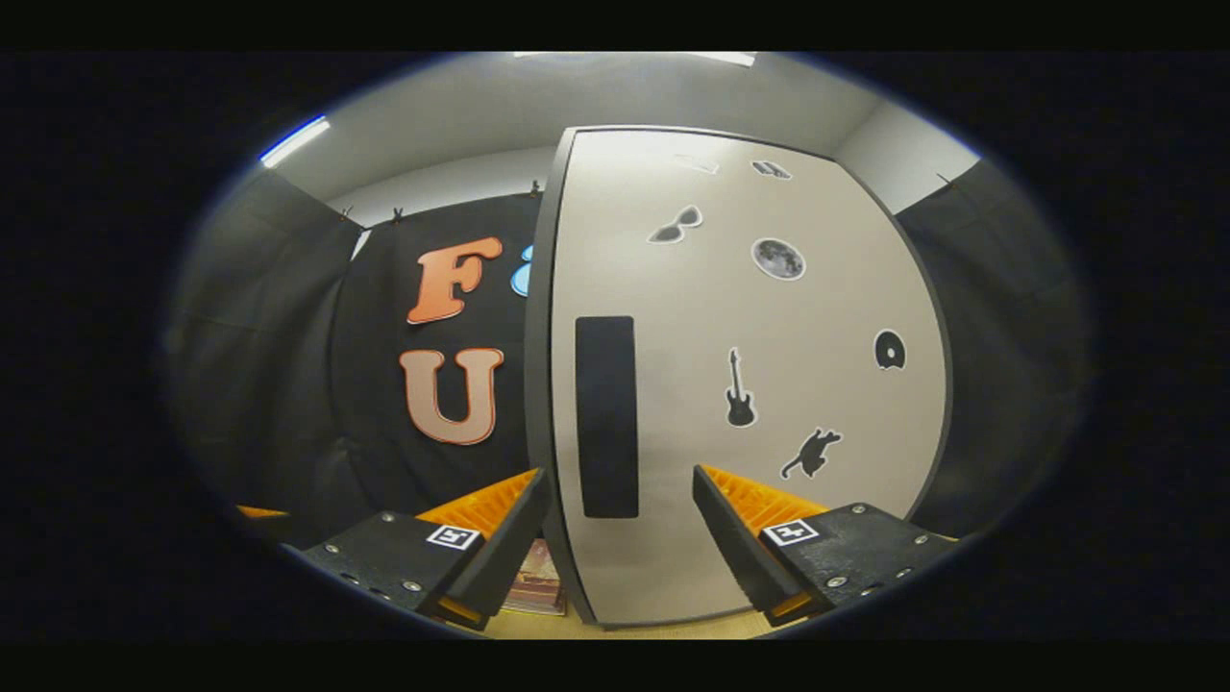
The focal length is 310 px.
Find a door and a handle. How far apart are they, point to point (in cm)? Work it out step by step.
Door: pixel (769, 383), depth: about 18.4 cm
Handle: pixel (605, 414), depth: about 16.6 cm
Gap in the image plane: about 10.8 cm
Depth gap = 18.4 - 16.6 = 1.8 cm
Total distance = sqrt(gap in the image plane^2 + depth gap^2) = sqrt(10.8^2 + 1.8^2) = 10.9 cm
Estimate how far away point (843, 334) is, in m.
0.187
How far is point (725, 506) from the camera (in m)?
0.100
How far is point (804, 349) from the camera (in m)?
0.187
